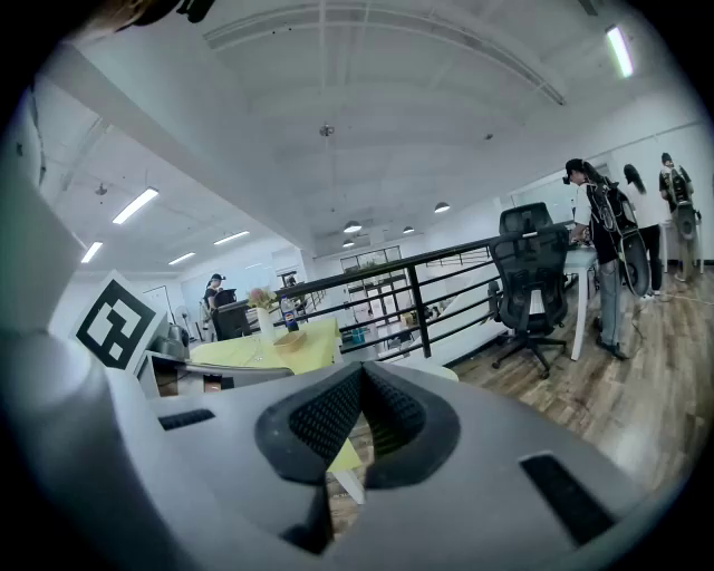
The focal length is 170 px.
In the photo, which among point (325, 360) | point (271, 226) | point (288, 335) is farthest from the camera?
point (271, 226)

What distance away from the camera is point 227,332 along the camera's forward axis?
119.2 cm

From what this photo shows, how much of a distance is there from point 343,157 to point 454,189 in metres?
3.696

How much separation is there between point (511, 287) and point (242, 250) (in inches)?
250.19

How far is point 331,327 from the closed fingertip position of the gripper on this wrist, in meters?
0.815

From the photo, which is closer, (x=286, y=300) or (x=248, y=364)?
(x=248, y=364)

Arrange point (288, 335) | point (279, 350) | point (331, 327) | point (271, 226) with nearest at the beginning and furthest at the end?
1. point (279, 350)
2. point (288, 335)
3. point (331, 327)
4. point (271, 226)

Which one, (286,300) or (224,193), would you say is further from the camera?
(224,193)

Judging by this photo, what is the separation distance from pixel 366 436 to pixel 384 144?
14.194 feet

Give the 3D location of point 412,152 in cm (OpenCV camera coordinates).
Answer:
(118.7, -295.9, 320.1)

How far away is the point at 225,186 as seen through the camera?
4.858ft

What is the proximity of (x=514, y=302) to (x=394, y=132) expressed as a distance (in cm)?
347.8

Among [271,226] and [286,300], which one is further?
[271,226]

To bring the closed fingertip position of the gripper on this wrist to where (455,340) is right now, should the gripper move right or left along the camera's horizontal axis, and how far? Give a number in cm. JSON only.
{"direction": "right", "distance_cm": 94.1}

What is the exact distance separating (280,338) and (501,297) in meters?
1.644

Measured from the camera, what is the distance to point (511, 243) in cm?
80.7

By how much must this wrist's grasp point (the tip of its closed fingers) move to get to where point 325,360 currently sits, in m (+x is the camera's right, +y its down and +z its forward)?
(-0.115, 0.224, 0.440)

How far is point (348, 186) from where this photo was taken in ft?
13.290

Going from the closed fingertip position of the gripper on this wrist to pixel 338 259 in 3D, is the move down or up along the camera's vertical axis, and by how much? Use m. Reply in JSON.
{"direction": "up", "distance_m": 1.074}

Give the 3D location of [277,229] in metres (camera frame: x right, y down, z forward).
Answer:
(-1.705, -1.074, 3.164)

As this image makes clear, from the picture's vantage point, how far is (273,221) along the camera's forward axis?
9.716ft

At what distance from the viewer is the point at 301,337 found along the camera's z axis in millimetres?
718

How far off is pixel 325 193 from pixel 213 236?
353.6 cm

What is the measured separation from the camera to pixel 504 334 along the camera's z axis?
4.305ft

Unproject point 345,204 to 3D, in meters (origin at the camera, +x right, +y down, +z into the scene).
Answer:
(-0.454, -2.326, 4.811)

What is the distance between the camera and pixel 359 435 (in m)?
0.853

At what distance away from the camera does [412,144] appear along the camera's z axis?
296.5 cm
